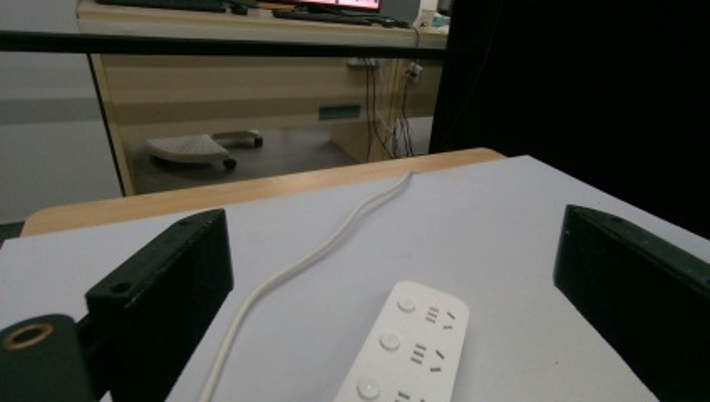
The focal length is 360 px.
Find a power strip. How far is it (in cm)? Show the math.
Position in the image: (406, 365)
Opposite edges: (367, 339), (456, 368)
Size in the image = √((456 − 367)² + (368 − 339)²) = 94 px
True size ≈ 6.6 cm
Depth = focal length × true size ÷ size in the image = 360 × 6.6 ÷ 94 = 25.3 cm
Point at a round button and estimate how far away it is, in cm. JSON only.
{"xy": [387, 339], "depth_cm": 26.9}
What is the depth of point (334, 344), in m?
0.299
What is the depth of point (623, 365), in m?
0.307
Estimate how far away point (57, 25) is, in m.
1.050
